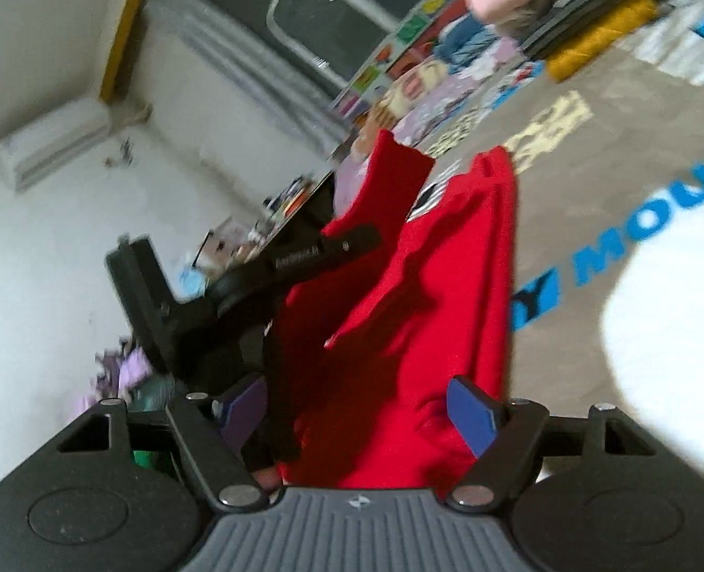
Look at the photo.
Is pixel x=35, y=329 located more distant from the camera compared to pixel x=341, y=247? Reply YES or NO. YES
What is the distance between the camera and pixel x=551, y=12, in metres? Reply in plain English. The camera sees pixel x=551, y=12 at a depth of 0.35 metres.
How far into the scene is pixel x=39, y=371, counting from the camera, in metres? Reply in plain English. Pixel x=39, y=371 appears at a camera distance of 1.35 metres.
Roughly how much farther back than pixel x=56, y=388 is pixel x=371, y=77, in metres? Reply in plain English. The depth of pixel x=371, y=77 minus the depth of pixel x=56, y=388 comes out to 0.33 metres.
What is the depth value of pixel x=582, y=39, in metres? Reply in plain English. Pixel x=582, y=39 is at a depth of 0.35 metres.
